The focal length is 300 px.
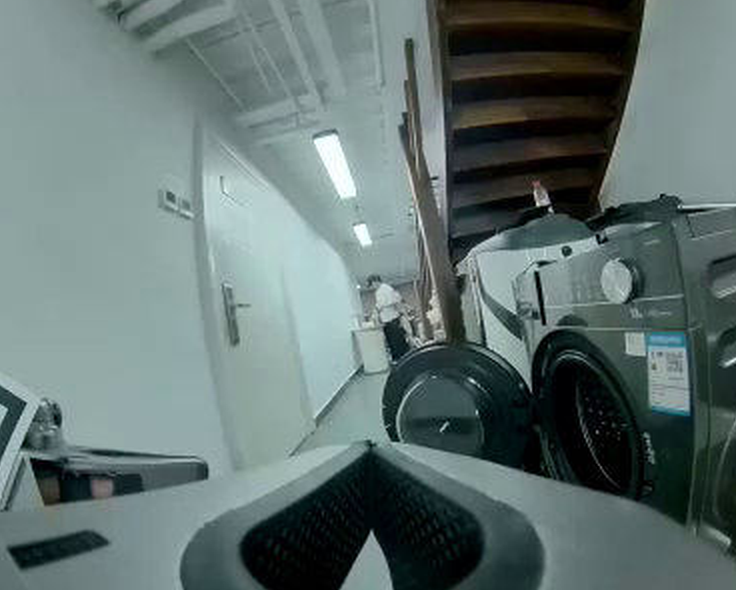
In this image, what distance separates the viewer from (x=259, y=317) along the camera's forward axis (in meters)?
2.017

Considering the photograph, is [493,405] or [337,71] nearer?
[493,405]

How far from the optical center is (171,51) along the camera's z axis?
1.278m

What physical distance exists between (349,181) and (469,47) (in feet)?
6.402

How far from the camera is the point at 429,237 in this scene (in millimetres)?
2338

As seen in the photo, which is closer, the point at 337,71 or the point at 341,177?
the point at 337,71

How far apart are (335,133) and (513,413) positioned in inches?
92.05

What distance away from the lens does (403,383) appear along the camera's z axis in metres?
0.974

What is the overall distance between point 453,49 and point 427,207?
1.177 meters

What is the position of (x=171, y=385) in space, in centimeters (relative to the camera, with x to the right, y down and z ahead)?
(-81.5, 37.3, 109.7)

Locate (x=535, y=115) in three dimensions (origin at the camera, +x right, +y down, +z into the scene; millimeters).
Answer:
(1044, -1125, 1589)

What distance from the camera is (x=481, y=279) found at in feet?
4.501

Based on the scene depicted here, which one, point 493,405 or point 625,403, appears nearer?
point 625,403

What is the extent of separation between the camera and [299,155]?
3.008m

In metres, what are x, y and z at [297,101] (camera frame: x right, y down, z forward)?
(-0.504, -1.384, 1.910)

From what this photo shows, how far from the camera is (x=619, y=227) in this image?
129.3cm

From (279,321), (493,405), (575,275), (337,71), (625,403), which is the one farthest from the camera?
(279,321)

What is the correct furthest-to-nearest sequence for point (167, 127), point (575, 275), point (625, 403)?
point (167, 127), point (575, 275), point (625, 403)

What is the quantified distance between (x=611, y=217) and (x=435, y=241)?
1.252 m

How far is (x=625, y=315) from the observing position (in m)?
0.389

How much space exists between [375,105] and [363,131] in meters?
0.362

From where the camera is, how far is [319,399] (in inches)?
114.76

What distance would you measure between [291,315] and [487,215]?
182.2cm
